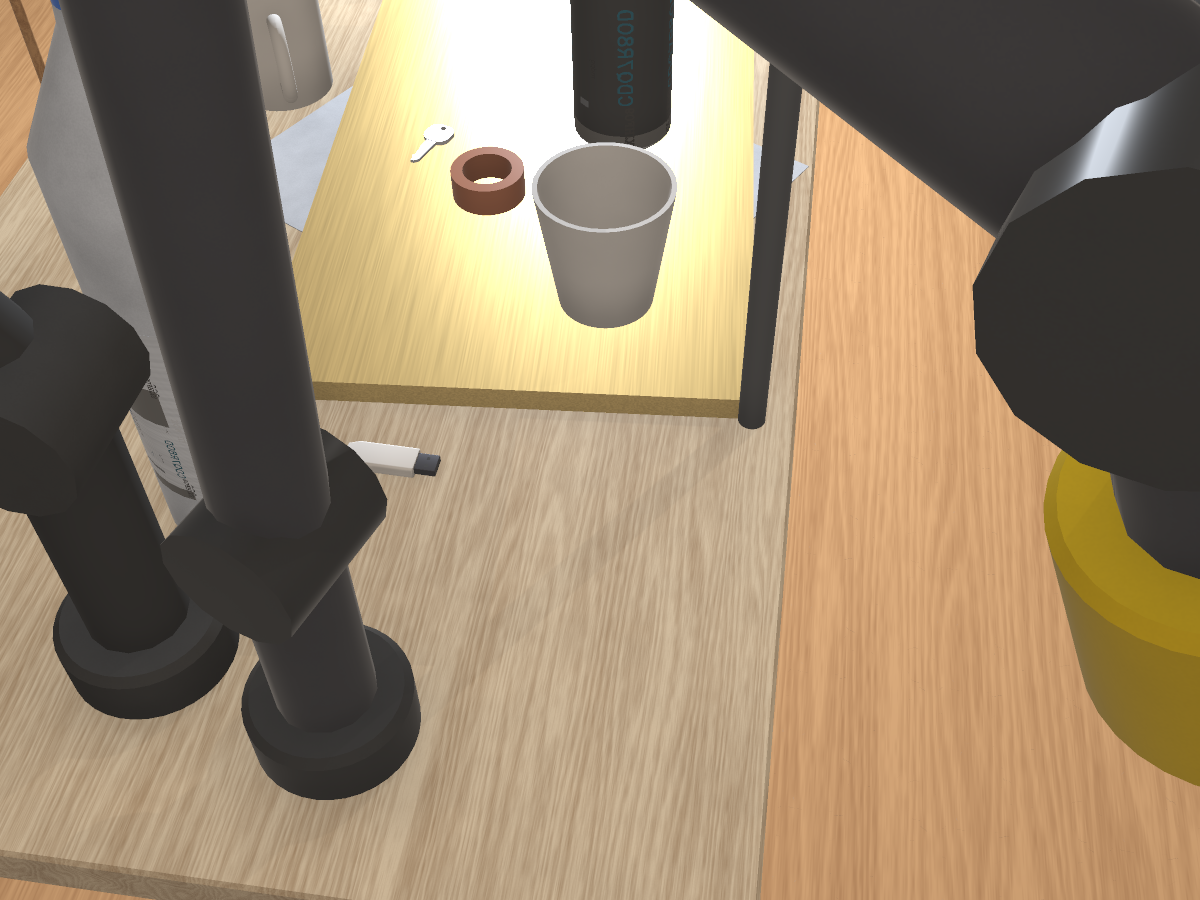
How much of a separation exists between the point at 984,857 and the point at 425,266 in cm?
93.4

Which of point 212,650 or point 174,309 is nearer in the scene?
point 174,309

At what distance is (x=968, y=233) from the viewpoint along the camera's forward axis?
207.5 cm

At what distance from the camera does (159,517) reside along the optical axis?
72.7 cm

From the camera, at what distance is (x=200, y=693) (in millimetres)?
645

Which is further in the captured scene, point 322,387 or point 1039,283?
point 322,387

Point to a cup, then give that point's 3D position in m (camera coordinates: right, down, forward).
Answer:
(605, 198), at (0.003, -0.149, 0.802)

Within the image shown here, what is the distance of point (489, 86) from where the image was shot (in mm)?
966

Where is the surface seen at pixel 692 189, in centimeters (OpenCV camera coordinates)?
(6.0, -17.0, 88.4)

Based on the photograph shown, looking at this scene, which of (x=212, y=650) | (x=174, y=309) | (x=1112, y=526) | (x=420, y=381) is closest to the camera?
(x=1112, y=526)

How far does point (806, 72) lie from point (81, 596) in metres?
0.478

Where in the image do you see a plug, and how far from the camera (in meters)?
[396,459], 0.742 meters

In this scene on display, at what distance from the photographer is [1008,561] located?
166.0 centimetres

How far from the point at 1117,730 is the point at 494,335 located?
0.544 meters

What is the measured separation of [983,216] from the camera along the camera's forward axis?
0.218m

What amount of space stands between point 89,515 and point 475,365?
273 mm

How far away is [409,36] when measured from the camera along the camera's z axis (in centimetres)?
101.2

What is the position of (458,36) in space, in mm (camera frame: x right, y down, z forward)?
(-106, -309, 1011)

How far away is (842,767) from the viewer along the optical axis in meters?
1.478
